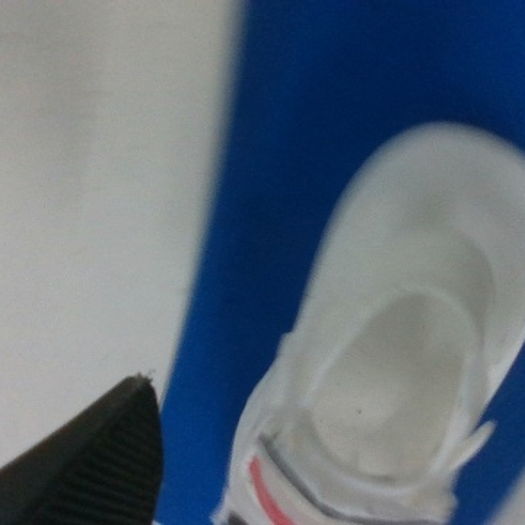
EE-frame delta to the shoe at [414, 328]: Right by 1 inch, then up by 0 inches, then forward by 2 inches.
